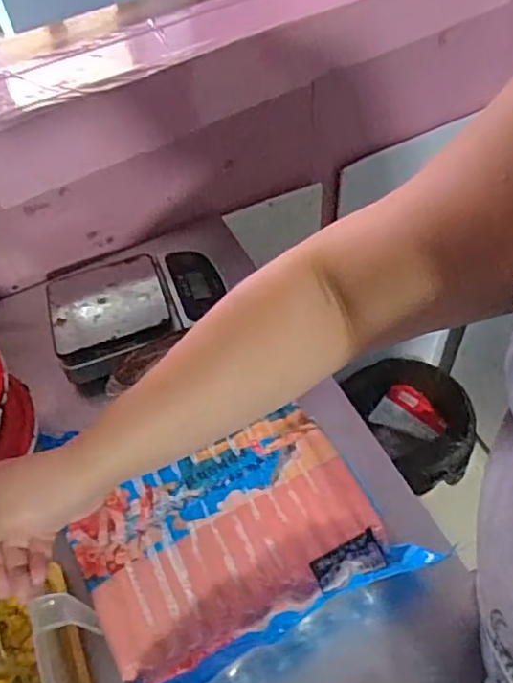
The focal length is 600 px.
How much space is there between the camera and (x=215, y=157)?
745mm

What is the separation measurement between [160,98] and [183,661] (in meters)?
0.545

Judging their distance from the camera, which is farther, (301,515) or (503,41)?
(503,41)

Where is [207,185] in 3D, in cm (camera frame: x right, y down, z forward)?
(-6.2, -19.5, 76.7)

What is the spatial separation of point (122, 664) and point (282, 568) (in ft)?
0.474

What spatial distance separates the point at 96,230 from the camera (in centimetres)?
73.7

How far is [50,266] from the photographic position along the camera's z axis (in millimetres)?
739

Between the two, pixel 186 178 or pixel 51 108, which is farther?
pixel 186 178

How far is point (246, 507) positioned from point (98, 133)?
0.419 metres

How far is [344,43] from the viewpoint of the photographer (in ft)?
2.336

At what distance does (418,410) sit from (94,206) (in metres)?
0.909

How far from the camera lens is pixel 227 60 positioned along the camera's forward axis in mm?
663

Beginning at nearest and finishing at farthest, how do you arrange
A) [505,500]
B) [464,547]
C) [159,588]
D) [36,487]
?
1. [505,500]
2. [36,487]
3. [159,588]
4. [464,547]

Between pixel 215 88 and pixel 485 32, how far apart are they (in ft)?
1.219

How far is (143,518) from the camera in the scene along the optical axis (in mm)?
510

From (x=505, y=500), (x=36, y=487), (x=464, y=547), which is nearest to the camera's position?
(x=505, y=500)

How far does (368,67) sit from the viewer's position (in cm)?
75.3

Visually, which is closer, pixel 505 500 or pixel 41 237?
pixel 505 500

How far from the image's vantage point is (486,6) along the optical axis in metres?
0.767

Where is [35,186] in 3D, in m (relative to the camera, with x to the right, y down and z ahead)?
(-0.238, -0.166, 0.657)

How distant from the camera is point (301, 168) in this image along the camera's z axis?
0.823 m

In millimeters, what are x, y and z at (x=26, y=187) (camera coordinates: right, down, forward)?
(-247, -163, 652)

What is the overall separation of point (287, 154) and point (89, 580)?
0.568 meters
